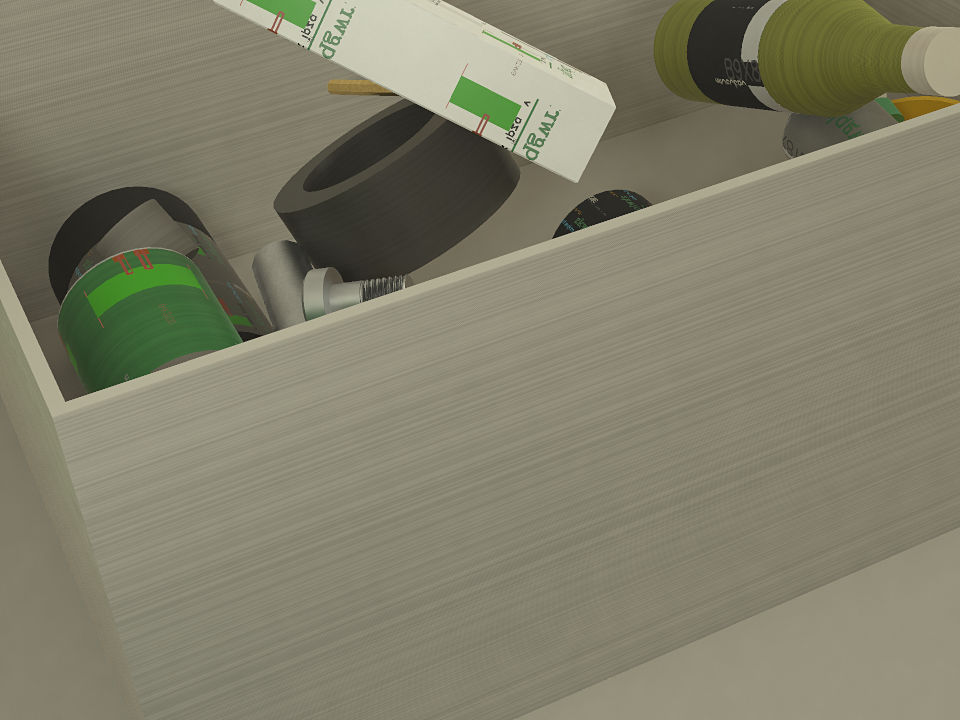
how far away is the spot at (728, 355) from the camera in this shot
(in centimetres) About 61.6 centimetres
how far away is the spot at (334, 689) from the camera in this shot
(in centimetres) About 61.7 centimetres
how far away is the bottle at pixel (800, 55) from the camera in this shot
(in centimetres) About 78.2 centimetres
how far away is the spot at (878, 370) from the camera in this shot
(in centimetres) About 65.9 centimetres
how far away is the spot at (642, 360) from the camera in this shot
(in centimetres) About 59.7 centimetres
